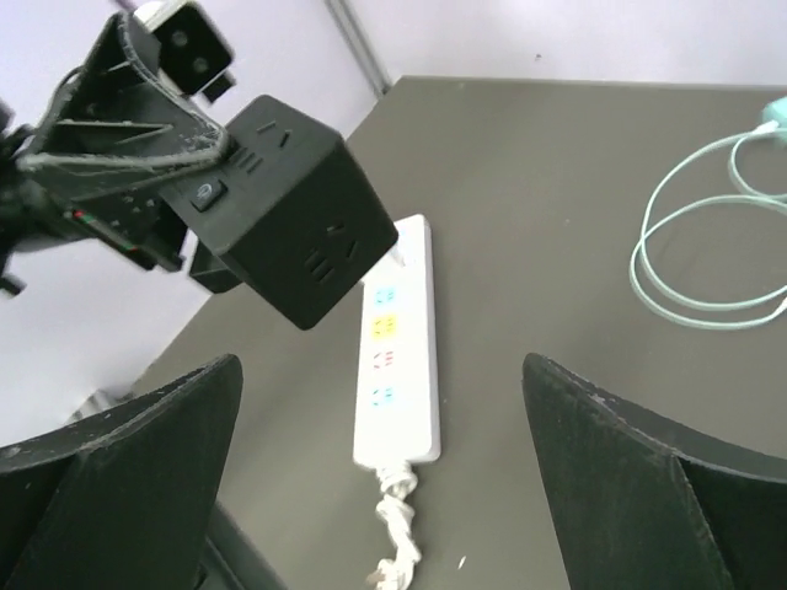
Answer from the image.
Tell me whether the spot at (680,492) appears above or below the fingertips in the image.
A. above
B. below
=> B
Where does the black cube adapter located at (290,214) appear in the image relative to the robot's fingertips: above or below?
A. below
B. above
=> B
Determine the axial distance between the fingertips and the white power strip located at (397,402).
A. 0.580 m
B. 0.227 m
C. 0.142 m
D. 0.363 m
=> C
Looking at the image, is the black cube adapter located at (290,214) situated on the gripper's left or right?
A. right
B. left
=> B
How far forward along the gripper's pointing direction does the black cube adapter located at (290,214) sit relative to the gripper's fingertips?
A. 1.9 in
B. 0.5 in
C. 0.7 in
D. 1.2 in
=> A
